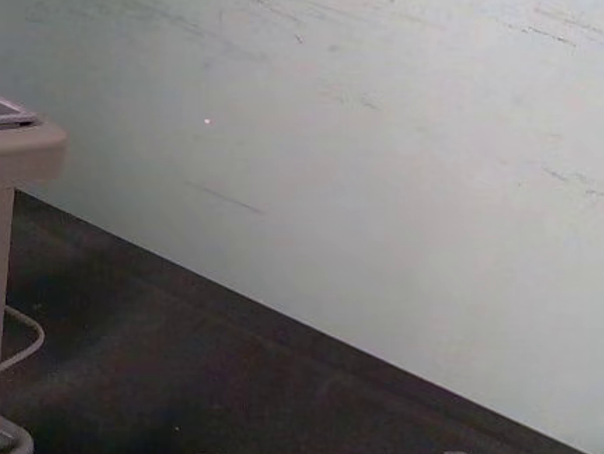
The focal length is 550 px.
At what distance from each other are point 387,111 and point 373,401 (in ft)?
1.295

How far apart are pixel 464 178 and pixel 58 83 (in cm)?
57.0

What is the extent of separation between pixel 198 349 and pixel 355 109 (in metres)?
0.406

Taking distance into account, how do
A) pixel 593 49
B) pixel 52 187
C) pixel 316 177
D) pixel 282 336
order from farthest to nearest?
pixel 52 187, pixel 316 177, pixel 593 49, pixel 282 336

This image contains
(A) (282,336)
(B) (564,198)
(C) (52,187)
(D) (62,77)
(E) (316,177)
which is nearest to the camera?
(A) (282,336)

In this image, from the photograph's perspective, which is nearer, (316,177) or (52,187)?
(316,177)

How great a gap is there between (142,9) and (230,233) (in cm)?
30.9

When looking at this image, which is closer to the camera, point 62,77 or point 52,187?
point 62,77

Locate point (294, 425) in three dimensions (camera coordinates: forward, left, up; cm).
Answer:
(33.5, 0.4, -12.4)

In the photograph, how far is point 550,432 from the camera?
717mm

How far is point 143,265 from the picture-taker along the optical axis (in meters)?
0.445

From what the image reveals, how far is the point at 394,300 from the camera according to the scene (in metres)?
0.729

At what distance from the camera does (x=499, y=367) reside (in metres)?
0.713

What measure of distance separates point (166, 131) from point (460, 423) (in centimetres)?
55.0

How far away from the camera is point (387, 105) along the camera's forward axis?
66.4cm

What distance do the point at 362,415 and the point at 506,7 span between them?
0.463 meters

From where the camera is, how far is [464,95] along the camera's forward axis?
0.635m

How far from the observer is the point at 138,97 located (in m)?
0.757

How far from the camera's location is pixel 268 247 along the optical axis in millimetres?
762

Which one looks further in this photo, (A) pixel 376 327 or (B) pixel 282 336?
(A) pixel 376 327

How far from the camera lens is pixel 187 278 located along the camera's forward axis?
0.448 m

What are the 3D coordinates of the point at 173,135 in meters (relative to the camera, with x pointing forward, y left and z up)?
(0.756, 0.175, 0.123)

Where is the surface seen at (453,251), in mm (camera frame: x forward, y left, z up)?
(688, -188, -31)
